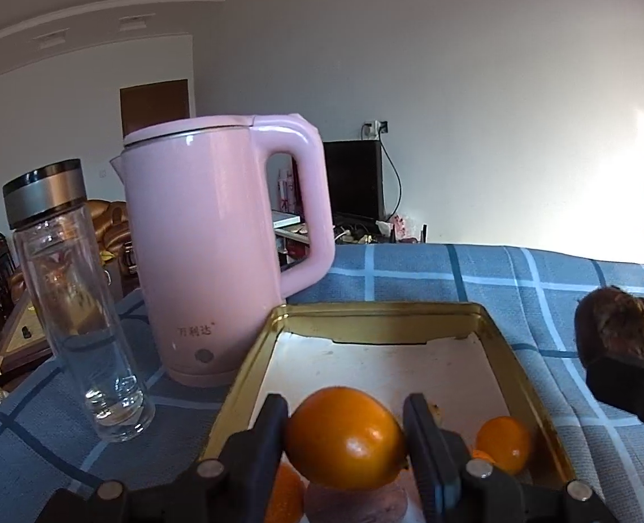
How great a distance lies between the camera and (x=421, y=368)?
0.920 feet

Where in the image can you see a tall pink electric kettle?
(220, 263)

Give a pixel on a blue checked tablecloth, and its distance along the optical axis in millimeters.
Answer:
(468, 274), 381 millimeters

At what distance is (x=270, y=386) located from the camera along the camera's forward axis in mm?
264

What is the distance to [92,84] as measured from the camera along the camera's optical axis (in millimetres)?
2985

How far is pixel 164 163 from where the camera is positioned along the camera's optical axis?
235 mm

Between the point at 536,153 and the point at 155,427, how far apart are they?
1512 mm

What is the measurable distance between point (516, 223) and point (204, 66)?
12.301 ft

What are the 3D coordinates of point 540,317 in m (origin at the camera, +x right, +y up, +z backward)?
(0.245, -0.055, -0.327)

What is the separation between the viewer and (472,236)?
154.5 centimetres

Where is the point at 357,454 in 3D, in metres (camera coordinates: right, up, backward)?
(0.010, -0.055, -0.087)

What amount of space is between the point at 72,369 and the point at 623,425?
1.426 ft

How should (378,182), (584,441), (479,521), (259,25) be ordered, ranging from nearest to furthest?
(479,521), (584,441), (378,182), (259,25)

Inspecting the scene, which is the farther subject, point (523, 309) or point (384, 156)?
point (384, 156)

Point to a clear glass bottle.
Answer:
(78, 314)

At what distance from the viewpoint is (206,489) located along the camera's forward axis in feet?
0.213

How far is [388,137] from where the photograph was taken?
178.7 cm

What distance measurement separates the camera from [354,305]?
0.316 meters

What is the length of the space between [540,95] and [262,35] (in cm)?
229.4

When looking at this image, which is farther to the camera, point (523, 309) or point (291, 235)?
point (291, 235)
